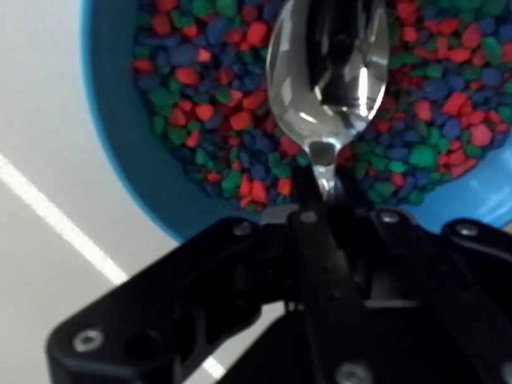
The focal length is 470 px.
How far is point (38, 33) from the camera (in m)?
0.175
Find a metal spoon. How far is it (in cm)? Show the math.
Position in the image: (330, 44)
Endpoints: (269, 45), (383, 94)
Apparent size = sqrt((383 - 269)^2 + (94 - 45)^2) = 124 px
Real size: about 4.1 cm
Distance = focal length * real size / apparent size = 470 * 4.1 / 124 = 15.5 cm
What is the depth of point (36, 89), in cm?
18.6
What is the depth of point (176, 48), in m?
0.140
